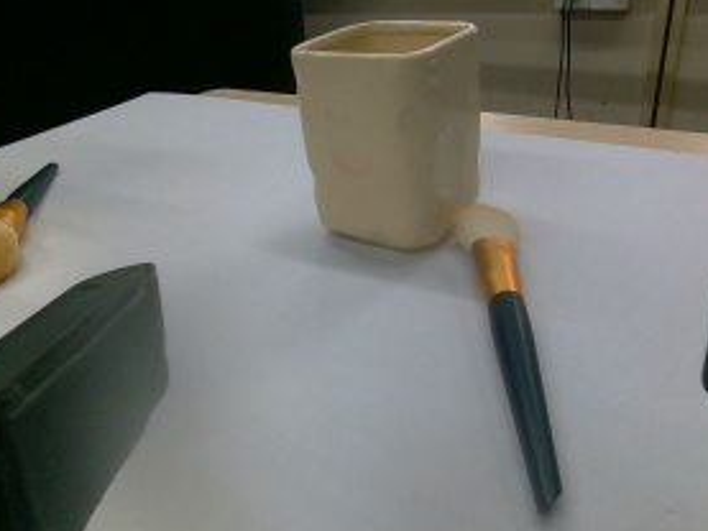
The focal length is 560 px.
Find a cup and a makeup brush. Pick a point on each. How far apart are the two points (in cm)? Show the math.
Cup: at (389, 82), depth: about 25.6 cm
Makeup brush: at (486, 228), depth: about 29.1 cm
Gap in the image plane: about 8.4 cm
Depth gap = 29.1 - 25.6 = 3.5 cm
Distance = sqrt(gap in the image plane^2 + depth gap^2) = sqrt(8.4^2 + 3.5^2) = 9.1 cm
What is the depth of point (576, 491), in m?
0.17
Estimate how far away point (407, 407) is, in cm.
21.3
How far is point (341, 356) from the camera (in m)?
0.24
